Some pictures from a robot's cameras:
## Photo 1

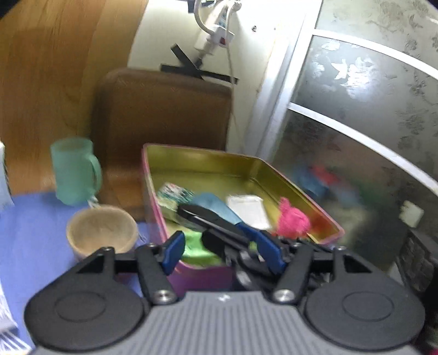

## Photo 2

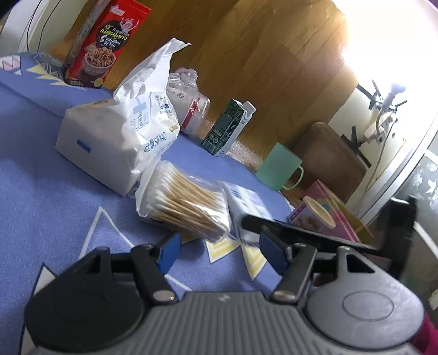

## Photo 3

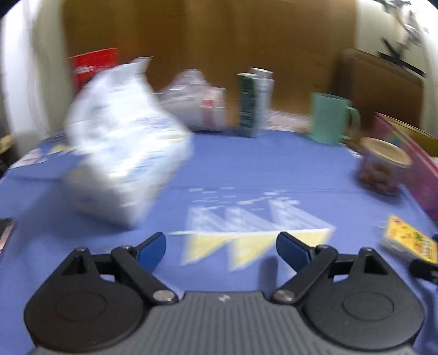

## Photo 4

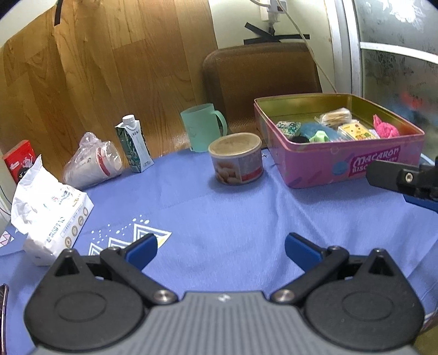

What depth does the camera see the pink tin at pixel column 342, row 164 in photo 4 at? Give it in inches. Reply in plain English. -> Roughly 9.7 inches.
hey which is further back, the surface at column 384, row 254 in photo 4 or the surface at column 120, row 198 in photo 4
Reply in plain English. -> The surface at column 120, row 198 in photo 4 is further.
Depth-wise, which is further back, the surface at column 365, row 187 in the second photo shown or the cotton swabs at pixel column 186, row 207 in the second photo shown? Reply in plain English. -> That would be the surface at column 365, row 187 in the second photo shown.
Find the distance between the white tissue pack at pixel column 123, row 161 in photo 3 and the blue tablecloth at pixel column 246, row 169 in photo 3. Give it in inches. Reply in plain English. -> Somewhere around 6.0 inches.
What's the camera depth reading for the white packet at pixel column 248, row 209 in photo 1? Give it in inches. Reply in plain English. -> Approximately 14.6 inches.
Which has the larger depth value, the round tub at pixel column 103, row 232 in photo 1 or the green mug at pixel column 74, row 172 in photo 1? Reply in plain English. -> Farther: the green mug
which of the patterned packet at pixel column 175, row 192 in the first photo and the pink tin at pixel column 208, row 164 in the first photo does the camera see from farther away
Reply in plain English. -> the pink tin
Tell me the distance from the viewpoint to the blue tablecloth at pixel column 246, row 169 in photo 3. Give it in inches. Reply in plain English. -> It's roughly 10.2 inches from the lens.
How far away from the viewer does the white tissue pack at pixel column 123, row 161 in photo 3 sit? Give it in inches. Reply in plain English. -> About 6.2 inches from the camera.
